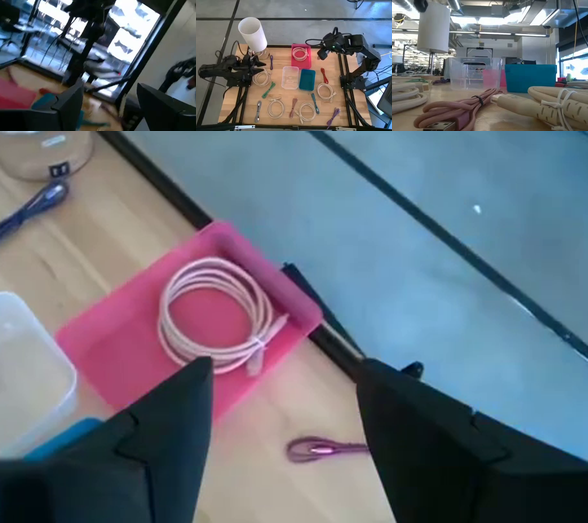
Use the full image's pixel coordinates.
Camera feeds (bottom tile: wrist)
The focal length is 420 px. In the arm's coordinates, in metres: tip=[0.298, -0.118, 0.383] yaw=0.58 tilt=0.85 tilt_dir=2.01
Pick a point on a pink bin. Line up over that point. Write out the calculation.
Pink bin: at (117, 351)
Going straight down, the gripper lands at: (202, 487)
Error right in the picture ≈ -0.111 m
Error up in the picture ≈ 0.148 m
Picture right, in the arm's axes = (cos(yaw), sin(yaw)) = (cos(0.58), sin(0.58)) = (0.836, 0.548)
Picture up, in the arm's axes = (-sin(yaw), cos(yaw)) = (-0.548, 0.836)
Move = error right × picture right + error up × picture up = -0.111 × (0.836, 0.548) + 0.148 × (-0.548, 0.836) = (-0.174, 0.063) m
Target = tip + move = (0.298, -0.118) + (-0.174, 0.063) = (0.124, -0.055) m
Distance to move = √((-0.174)² + 0.063²) = 0.185 m
Lined up before moving (within 0.02 m)? 0.185 ≥ 0.02, so no
